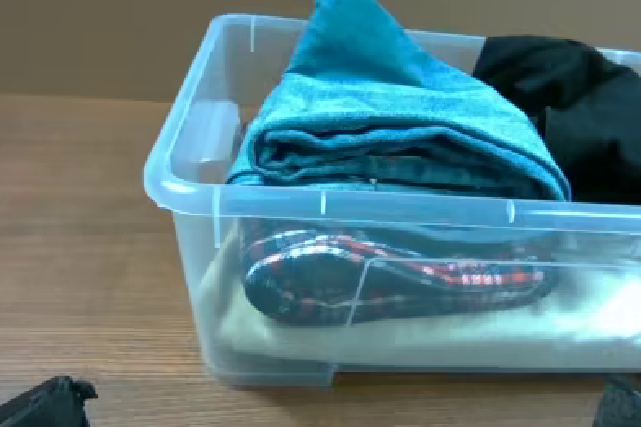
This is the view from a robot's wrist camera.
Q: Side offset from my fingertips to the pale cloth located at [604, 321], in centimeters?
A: I'd say 14.3 centimetres to the right.
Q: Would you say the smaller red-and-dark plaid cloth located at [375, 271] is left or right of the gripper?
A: Right!
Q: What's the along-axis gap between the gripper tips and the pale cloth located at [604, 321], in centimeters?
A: 16.4 centimetres or so.
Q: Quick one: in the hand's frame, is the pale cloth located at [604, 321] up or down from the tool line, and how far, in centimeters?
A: The up/down move of the end effector in its own frame that lines it up with the pale cloth located at [604, 321] is 10.6 centimetres down.
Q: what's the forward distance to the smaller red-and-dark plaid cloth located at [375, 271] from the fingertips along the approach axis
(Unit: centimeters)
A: 13.6 centimetres or so.
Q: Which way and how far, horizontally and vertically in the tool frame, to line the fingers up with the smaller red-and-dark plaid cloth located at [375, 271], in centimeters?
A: It's 1.5 centimetres to the right and 5.7 centimetres down.
